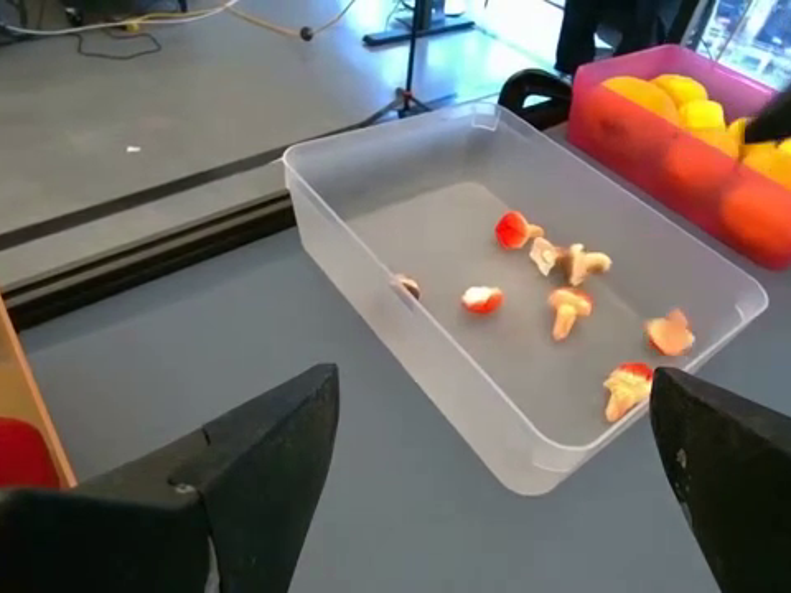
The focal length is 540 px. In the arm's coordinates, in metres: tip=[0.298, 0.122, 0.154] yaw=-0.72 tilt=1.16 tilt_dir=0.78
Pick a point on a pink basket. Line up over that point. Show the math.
Pink basket: pixel (745, 208)
Going straight down, the gripper lands: below the image
Offset right in the image ≈ 0.260 m
Offset up in the image ≈ 0.293 m
Image right, in the arm's axes = (cos(yaw), sin(yaw)) = (cos(-0.72), sin(-0.72)) = (0.752, -0.659)
Image up, in the arm's axes = (-sin(yaw), cos(yaw)) = (0.659, 0.752)
Move = offset right · image right + offset up · image up = 0.260 · (0.752, -0.659) + 0.293 · (0.659, 0.752) = (0.389, 0.049) m
Goal = tip + move = (0.298, 0.122) + (0.389, 0.049) = (0.687, 0.171) m
Distance to move = √(0.389² + 0.049²) = 0.392 m
Lined up already (within 0.02 m)? 0.392 ≥ 0.02, so no
